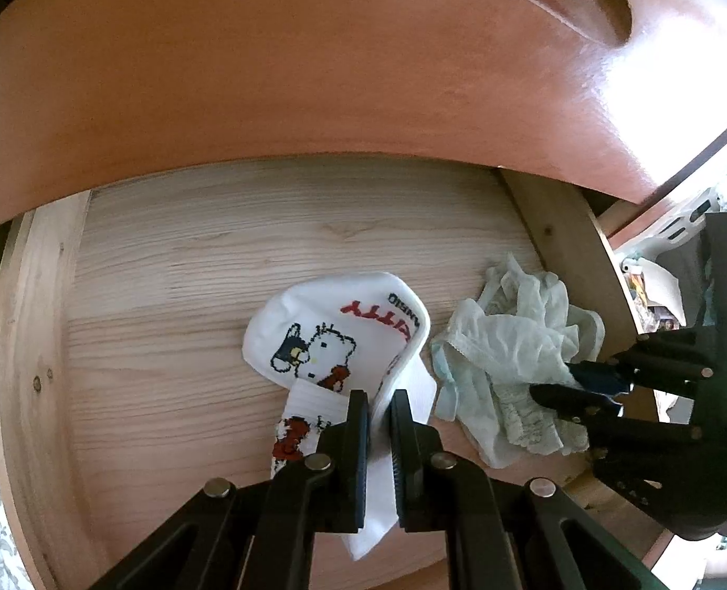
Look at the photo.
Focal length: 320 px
Which is nearer to the camera, would you say: point (x=289, y=540) or point (x=323, y=485)?
Point (x=289, y=540)

Determine whether point (x=414, y=481) is positioned at a distance of less than 30 millimetres from the camera. Write 1 for yes and 0 for no.
0

What is the distance between the camera and point (x=481, y=514)? [mm] Roughly is fine.
55 millimetres

Given point (x=458, y=566) and point (x=406, y=478), return the one farther from the camera.
Point (x=406, y=478)

Camera-to-point (x=512, y=532) range? [mm] Roughly is fine.
60 millimetres

